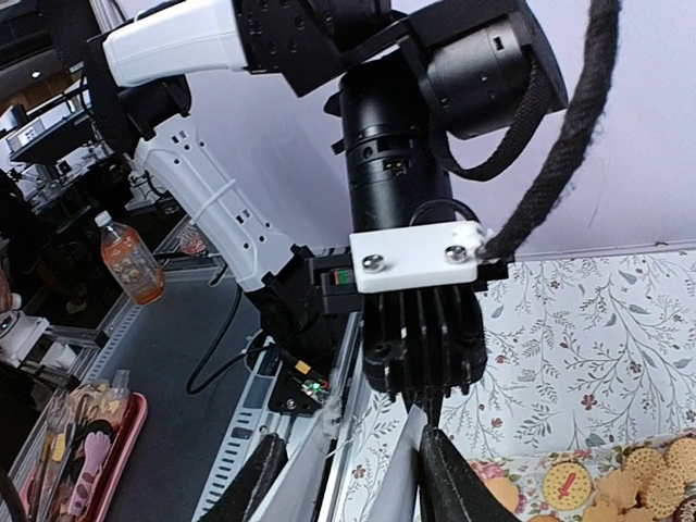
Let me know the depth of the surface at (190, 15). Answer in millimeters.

191 mm

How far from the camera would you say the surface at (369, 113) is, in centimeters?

18.0 cm

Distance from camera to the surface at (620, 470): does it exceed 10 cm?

Yep

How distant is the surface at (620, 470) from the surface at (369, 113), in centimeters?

36.0 cm

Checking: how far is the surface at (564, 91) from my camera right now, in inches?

5.3 in

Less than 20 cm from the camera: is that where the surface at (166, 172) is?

Nope

